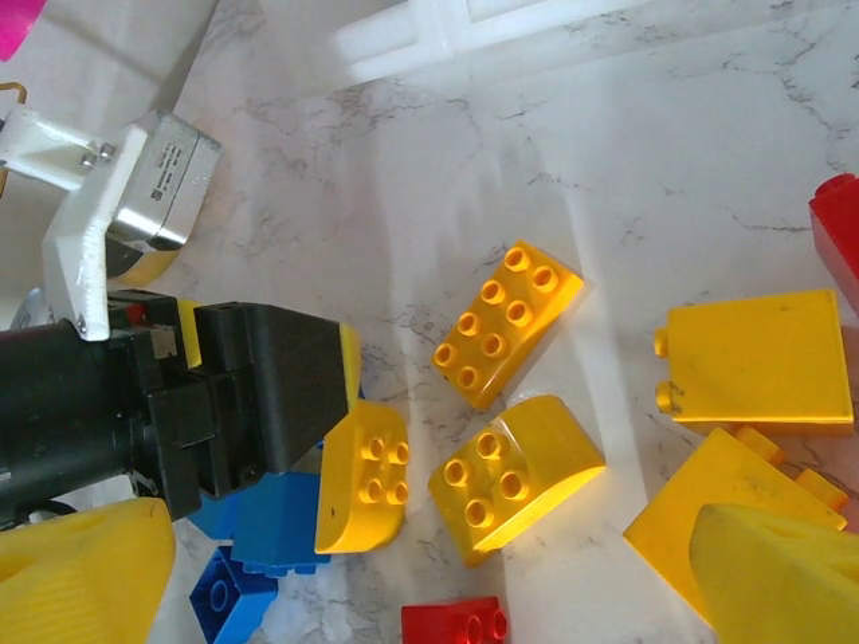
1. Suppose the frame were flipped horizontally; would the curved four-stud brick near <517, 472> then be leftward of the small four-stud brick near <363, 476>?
yes
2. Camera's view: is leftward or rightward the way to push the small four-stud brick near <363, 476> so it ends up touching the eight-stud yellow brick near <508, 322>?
rightward
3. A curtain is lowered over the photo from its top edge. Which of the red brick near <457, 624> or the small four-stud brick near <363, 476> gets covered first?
the small four-stud brick
